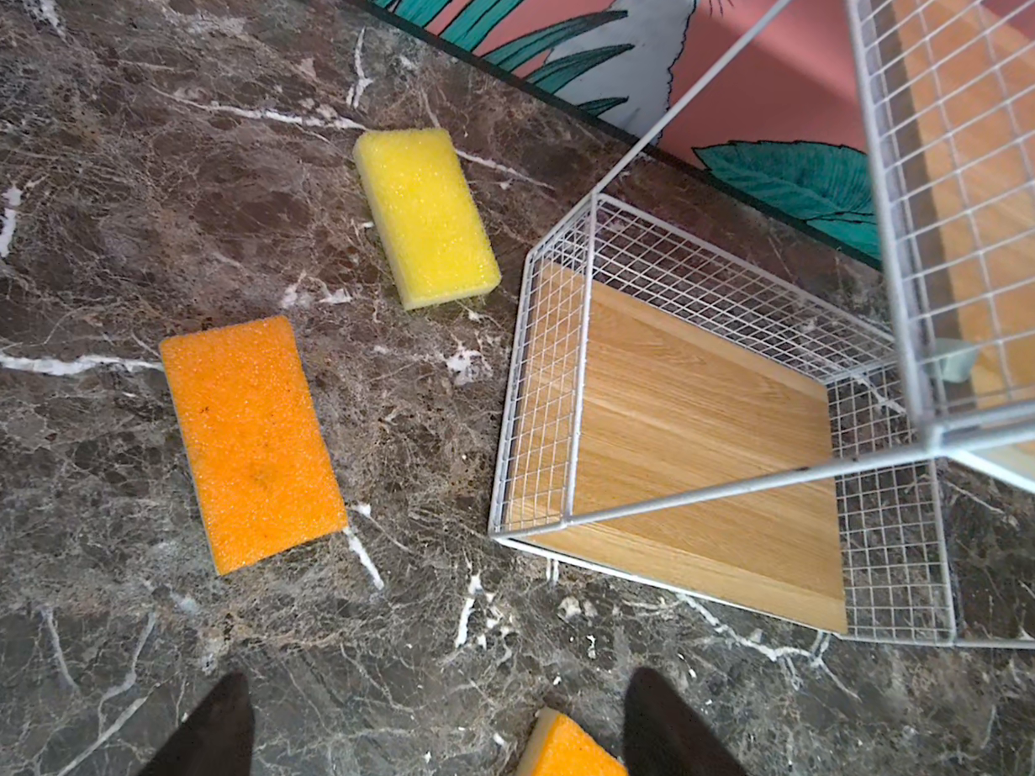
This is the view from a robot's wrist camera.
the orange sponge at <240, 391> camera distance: 0.300 m
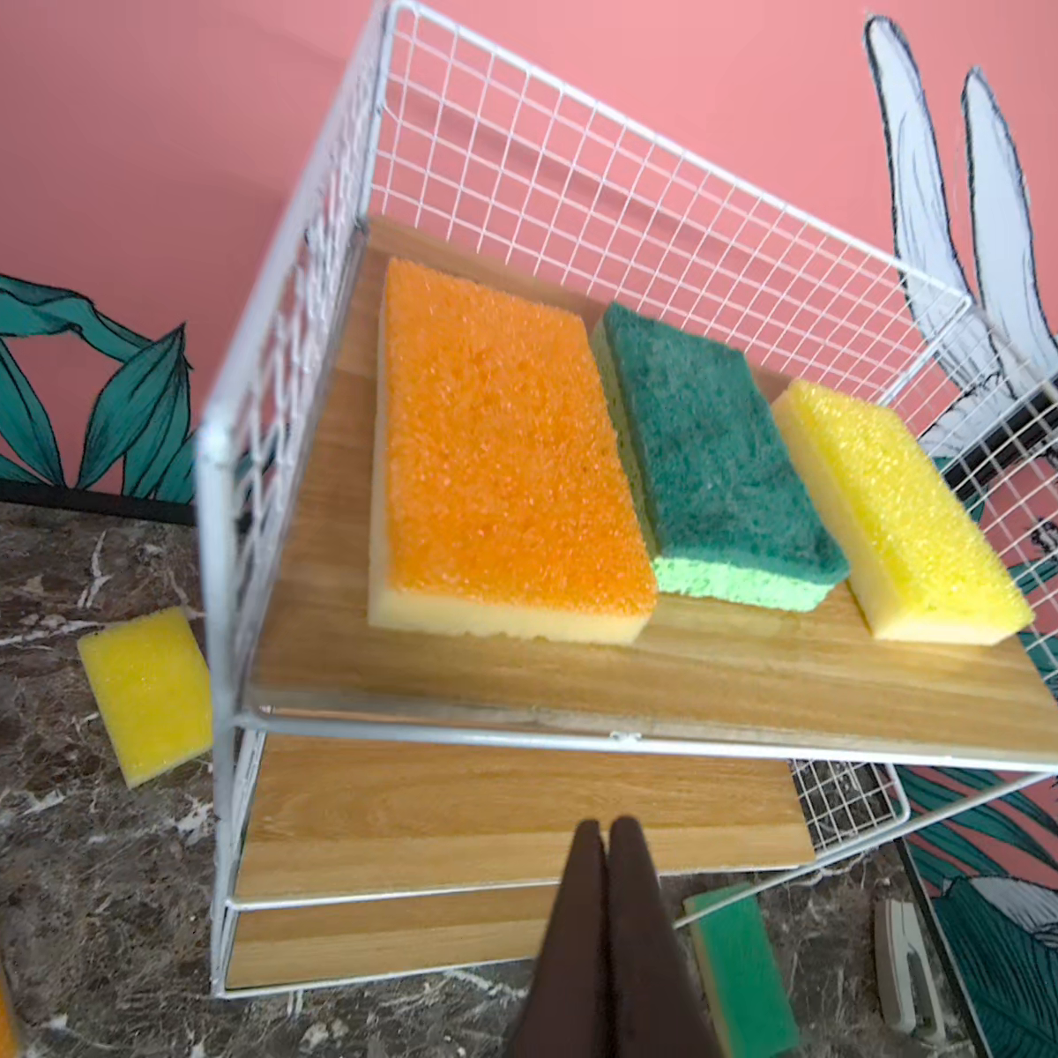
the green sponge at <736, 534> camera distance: 0.180 m
